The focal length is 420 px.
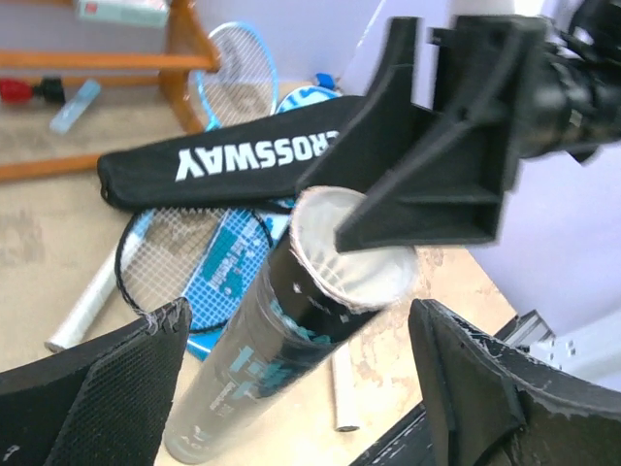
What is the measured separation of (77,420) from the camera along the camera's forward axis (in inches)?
3.25

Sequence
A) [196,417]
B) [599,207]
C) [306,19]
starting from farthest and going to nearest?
[306,19], [599,207], [196,417]

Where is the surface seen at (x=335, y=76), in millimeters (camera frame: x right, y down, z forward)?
(65, -405, 1078)

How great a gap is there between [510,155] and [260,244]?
500 millimetres

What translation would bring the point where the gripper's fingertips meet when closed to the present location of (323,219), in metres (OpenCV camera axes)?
(0.007, -0.033, 0.051)

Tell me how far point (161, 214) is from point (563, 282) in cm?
73.8

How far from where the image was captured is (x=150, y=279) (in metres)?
0.53

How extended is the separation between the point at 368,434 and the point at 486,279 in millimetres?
454

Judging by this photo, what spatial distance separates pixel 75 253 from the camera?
0.54 meters

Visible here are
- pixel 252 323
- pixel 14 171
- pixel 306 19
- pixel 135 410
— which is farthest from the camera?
pixel 306 19

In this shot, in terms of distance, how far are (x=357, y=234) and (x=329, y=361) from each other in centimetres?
44.6

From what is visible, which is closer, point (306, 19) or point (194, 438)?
point (194, 438)

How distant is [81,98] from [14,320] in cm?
34.9

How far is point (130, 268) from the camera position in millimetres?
529

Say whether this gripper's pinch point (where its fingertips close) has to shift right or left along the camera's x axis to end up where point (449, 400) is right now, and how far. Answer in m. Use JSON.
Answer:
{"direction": "right", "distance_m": 0.040}

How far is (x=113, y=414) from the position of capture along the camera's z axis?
0.313 ft

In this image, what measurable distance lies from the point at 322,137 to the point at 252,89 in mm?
162

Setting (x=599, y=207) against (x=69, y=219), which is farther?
(x=599, y=207)

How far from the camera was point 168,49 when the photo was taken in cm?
69.2

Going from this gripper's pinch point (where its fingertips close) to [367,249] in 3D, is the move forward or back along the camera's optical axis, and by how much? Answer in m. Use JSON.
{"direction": "forward", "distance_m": 0.050}

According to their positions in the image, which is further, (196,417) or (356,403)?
(356,403)

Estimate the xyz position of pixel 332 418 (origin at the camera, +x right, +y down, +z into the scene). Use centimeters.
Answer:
(3.0, 24.8, 55.1)

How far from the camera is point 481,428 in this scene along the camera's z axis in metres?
0.09

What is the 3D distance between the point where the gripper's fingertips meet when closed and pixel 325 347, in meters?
0.07

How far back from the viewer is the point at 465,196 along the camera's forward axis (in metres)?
0.19

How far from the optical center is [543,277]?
81.3 cm

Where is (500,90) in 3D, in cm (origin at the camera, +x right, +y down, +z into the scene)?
(8.2, -6.2, 17.6)
